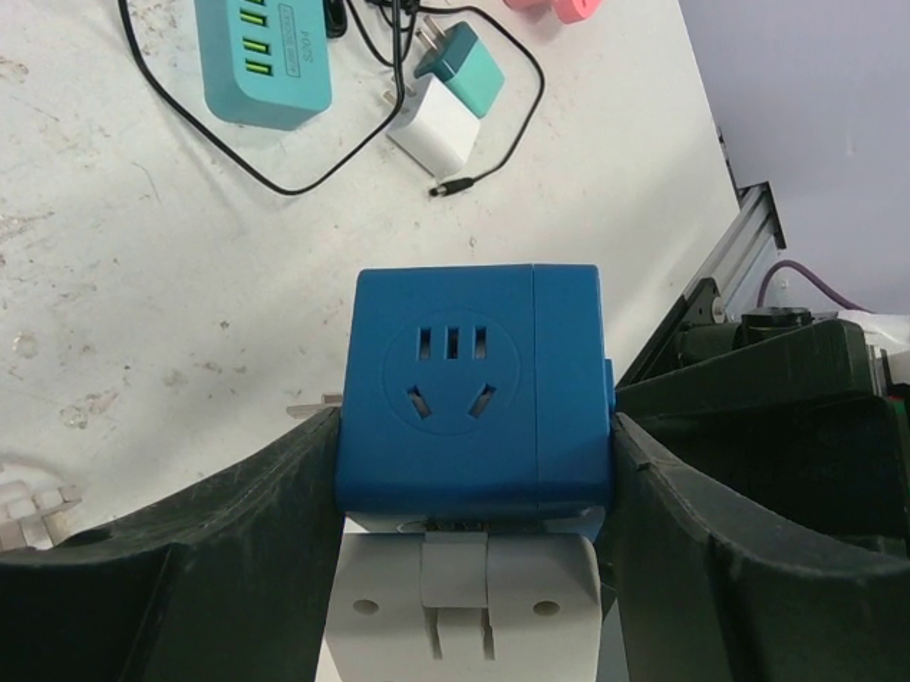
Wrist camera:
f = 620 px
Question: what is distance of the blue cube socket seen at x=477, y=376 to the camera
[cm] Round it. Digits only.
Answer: 14

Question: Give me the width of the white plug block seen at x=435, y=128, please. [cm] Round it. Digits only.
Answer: 5

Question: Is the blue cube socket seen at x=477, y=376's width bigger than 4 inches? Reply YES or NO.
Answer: NO

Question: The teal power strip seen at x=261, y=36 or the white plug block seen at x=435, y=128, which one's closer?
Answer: teal power strip

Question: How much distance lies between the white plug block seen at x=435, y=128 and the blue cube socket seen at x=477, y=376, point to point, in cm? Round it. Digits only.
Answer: 26

